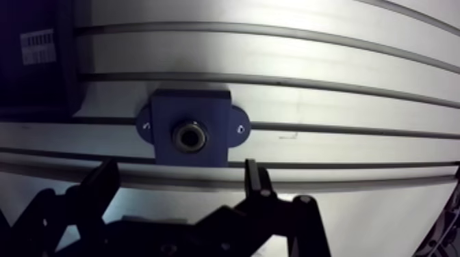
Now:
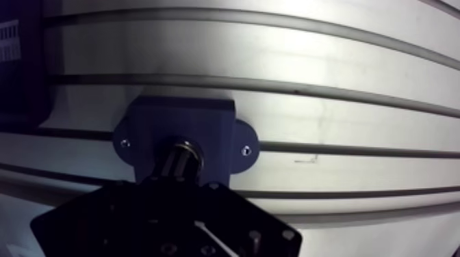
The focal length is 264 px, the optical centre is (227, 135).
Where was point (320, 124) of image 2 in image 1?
[298, 108]
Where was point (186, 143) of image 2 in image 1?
[195, 124]
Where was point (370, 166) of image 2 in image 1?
[343, 142]
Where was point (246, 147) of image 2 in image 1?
[240, 127]
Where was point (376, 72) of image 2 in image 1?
[343, 66]
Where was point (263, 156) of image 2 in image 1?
[253, 134]
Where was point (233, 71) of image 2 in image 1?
[229, 69]
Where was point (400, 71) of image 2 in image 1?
[364, 65]
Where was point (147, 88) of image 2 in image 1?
[163, 83]
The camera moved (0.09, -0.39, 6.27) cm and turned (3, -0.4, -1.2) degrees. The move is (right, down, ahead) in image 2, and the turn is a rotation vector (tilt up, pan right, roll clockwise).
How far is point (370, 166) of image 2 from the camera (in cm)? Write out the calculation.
In image 1: (343, 142)
Lens distortion: too large to triangulate
Depth ≈ 22.4 cm
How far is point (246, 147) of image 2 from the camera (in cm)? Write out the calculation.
In image 1: (240, 127)
Lens distortion: small
Corrected for the turn = (240, 127) rotated by (-3, 0.4, 1.2) degrees = (242, 141)
Shift in y = 141 − 147 = -6 px, too small to triangulate
Depth ≈ 20.5 cm
